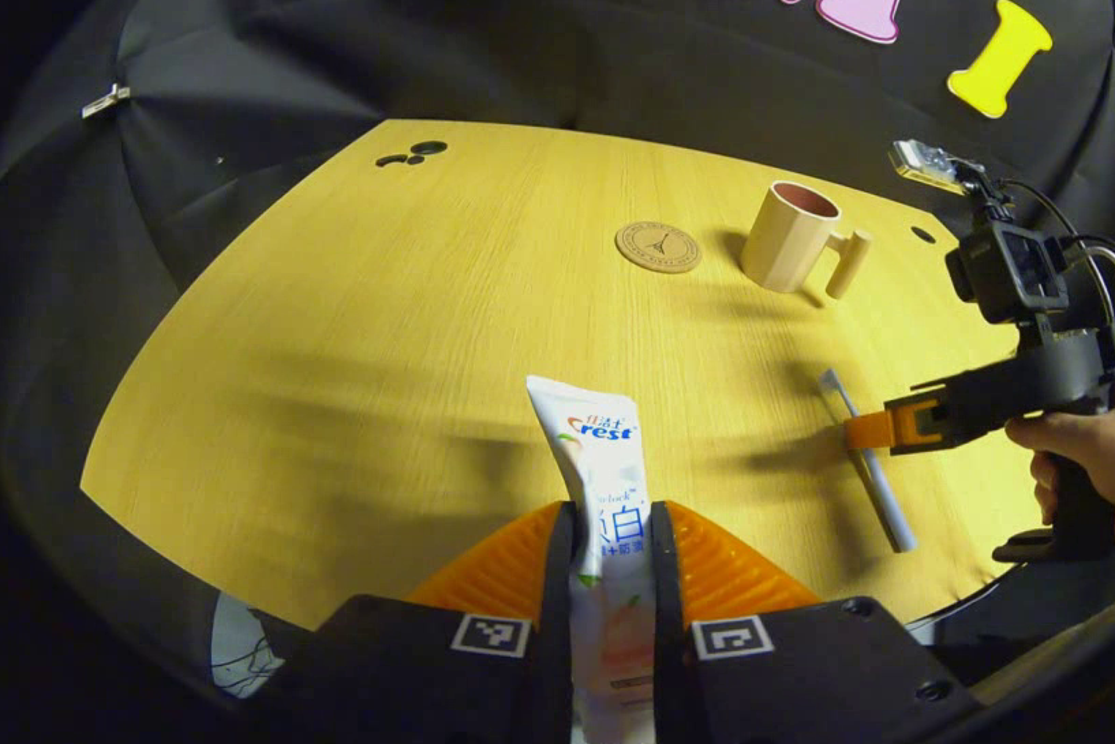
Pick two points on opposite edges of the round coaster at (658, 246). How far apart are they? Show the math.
Real span ≈ 9.2 cm
Edge pixels: (615, 236), (700, 257)
Apparent span = √((700 − 615)² + (257 − 236)²) = 88 px
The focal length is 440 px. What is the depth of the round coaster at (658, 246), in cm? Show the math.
Distance = focal length × real span ÷ apparent span = 440 × 9.2 ÷ 88 = 46.0 cm
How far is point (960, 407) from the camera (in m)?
0.186
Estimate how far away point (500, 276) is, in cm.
37.6
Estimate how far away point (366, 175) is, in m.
0.473
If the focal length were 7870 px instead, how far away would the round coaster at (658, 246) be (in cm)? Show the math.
Distance = focal length × real span ÷ apparent span = 7870 × 9.2 ÷ 88 = 822.8 cm
